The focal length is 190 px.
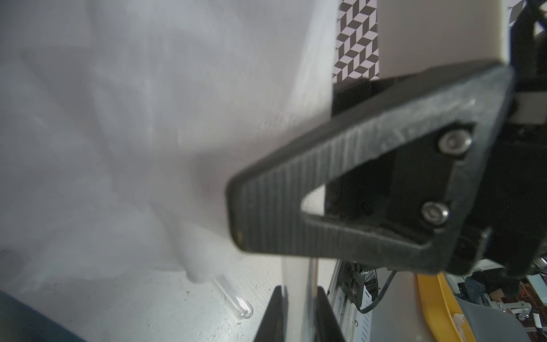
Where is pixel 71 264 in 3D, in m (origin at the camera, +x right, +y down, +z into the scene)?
(-0.163, 0.058, 0.143)

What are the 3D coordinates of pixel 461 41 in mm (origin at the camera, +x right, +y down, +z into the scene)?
(65, -49, 71)

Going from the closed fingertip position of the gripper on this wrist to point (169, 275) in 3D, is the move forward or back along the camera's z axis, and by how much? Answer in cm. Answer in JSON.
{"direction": "forward", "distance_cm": 8.8}

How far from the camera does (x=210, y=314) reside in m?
0.194

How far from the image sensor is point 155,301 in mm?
168

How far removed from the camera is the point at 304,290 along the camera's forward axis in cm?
7.5

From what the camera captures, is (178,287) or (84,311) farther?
(178,287)

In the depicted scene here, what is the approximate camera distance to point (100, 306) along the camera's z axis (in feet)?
0.475

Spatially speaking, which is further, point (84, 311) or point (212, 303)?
point (212, 303)

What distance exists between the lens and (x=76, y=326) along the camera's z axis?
133 millimetres

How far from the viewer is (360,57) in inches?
22.28

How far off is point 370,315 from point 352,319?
2.89 inches

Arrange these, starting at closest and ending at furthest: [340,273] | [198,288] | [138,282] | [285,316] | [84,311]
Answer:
1. [285,316]
2. [84,311]
3. [138,282]
4. [198,288]
5. [340,273]

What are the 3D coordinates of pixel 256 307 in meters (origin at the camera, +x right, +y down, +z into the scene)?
(-0.037, 0.144, 0.233)

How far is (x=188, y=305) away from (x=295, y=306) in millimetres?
163

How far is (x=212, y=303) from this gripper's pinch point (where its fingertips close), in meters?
0.148

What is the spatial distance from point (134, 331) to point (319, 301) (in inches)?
6.60

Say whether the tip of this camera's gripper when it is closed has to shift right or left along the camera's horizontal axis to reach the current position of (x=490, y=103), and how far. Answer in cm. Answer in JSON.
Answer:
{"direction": "right", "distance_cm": 5.4}

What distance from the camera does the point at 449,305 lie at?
0.651 metres

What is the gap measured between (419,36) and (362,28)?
1.948 ft

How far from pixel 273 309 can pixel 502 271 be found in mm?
85

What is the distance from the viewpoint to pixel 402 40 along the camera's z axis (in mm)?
85

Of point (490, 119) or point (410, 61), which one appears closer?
point (490, 119)

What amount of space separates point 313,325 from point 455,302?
885 mm

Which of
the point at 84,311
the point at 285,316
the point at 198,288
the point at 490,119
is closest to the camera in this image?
the point at 490,119

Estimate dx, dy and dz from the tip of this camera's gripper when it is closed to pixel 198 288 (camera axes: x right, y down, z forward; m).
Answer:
(-0.091, 0.054, 0.102)

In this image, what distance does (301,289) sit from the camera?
7.5 cm
